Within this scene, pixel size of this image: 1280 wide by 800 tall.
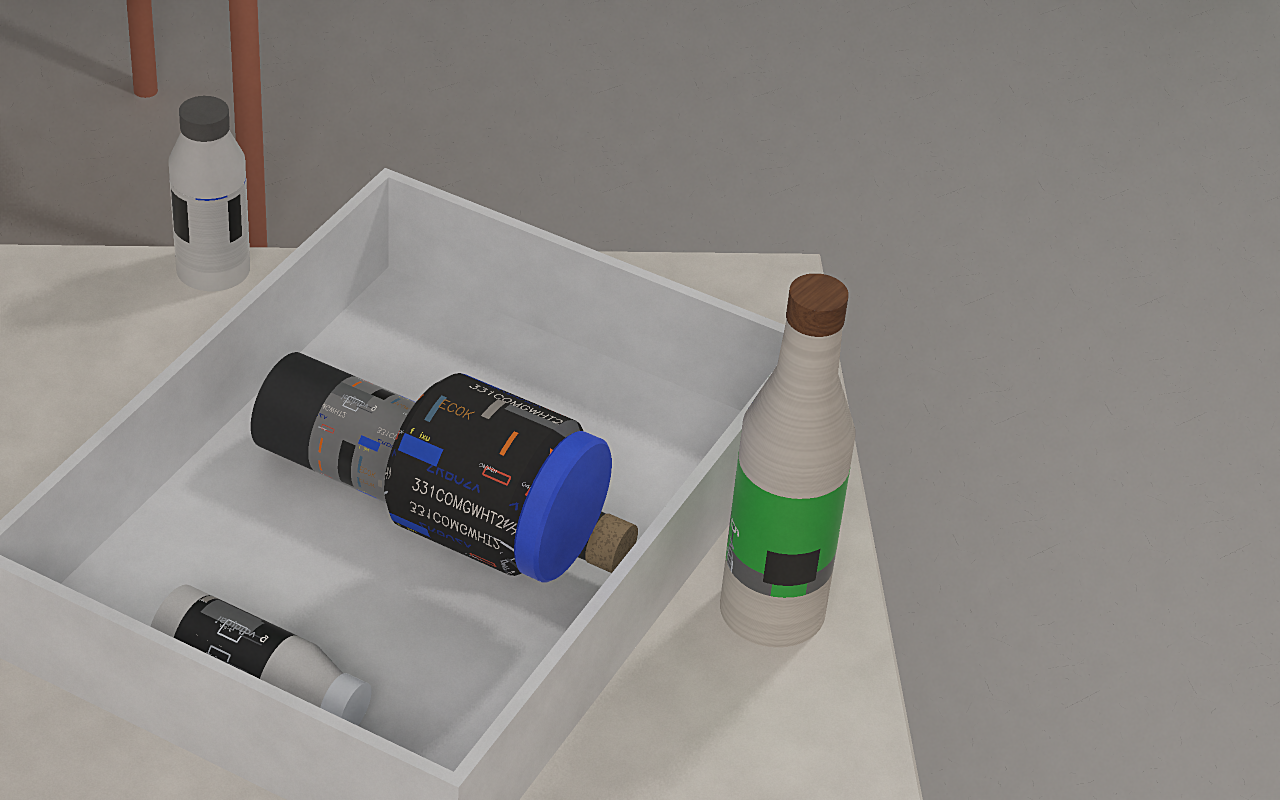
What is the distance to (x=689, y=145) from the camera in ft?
9.722

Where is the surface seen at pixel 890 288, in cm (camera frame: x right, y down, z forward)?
(27.6, -12.3, 278.8)

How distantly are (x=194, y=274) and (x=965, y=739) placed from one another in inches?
39.19

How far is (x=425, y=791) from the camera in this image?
123.6 cm

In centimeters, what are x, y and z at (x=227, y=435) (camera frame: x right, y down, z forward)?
(-24.5, 2.1, 149.9)

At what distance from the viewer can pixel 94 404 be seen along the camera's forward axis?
4.973 feet

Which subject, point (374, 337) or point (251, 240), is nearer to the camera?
point (374, 337)

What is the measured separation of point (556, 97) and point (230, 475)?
5.258 feet

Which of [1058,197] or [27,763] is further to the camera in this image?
[1058,197]

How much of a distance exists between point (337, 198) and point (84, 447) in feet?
4.875

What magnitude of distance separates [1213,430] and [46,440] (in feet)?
4.914

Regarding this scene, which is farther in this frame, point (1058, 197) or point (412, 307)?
point (1058, 197)

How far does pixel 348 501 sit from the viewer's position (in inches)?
57.64

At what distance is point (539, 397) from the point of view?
1542 mm

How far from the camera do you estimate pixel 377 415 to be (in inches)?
56.42

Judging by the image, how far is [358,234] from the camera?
5.154 ft

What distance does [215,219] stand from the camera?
5.132 ft

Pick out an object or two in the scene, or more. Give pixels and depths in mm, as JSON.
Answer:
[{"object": "bottle", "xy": [262, 651], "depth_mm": 1317}]
